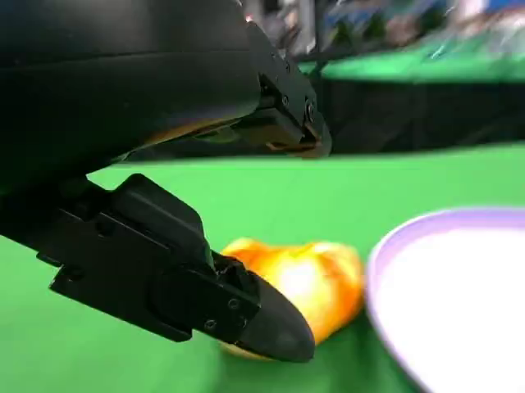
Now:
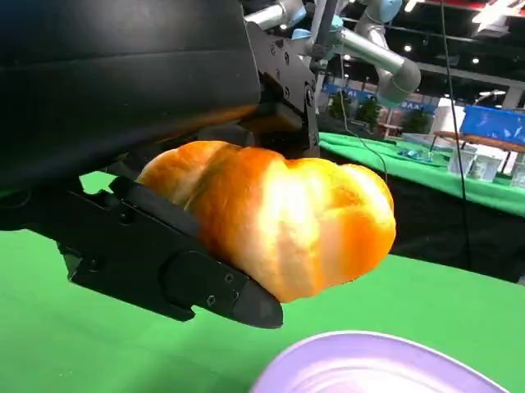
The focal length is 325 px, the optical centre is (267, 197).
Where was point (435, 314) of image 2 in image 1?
[503, 190]
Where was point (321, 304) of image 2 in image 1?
[393, 209]
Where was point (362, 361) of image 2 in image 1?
[446, 237]
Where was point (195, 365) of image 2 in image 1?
hidden
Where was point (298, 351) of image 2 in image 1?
[388, 240]
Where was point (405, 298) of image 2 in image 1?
[470, 185]
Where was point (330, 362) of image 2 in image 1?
[418, 244]
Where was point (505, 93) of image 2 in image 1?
out of view
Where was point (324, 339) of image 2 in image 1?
[407, 227]
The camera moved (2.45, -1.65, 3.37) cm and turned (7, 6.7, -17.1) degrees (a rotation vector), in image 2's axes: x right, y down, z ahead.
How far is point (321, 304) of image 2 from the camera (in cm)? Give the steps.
In image 1: (393, 209)
Lens distortion: small
With the camera's turn undone = (393, 209) rotated by (-7, -6.7, 17.1) degrees = (339, 278)
Shift in y = 278 − 304 = -26 px
Pixels from centre = 278 − 197 = 81 px
Depth = (focal length × move down − pixels from centre × move ahead) ÷ shift = (325 × (-1.65) − 81 × 3.37) ÷ (-26) = (-536.25 − 272.97) ÷ (-26) = -809.22 ÷ (-26) = 31.1 cm
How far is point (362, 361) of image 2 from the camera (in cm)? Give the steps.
In image 1: (446, 237)
Lens distortion: small
With the camera's turn undone = (446, 237) rotated by (-7, -6.7, 17.1) degrees = (380, 319)
Shift in y = 319 − 361 = -42 px
Pixels from centre = 319 − 197 = 122 px
Depth = (focal length × move down − pixels from centre × move ahead) ÷ shift = (325 × (-1.65) − 122 × 3.37) ÷ (-42) = (-536.25 − 411.14) ÷ (-42) = -947.39 ÷ (-42) = 22.6 cm
